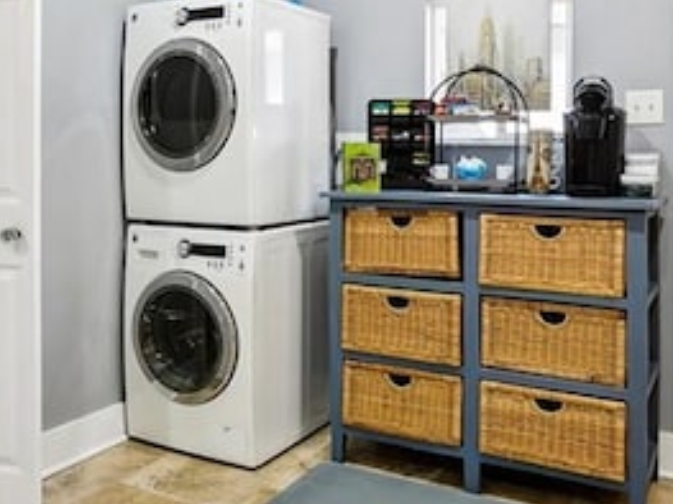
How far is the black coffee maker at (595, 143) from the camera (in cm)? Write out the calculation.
Endpoints: (594, 76), (594, 195)
Actual span: about 38.4 cm
Apparent span = 195 - 76 = 119 px
Focal length: about 750 px
Depth = focal length * actual span / apparent span = 750 * 38.4 / 119 = 242.0 cm
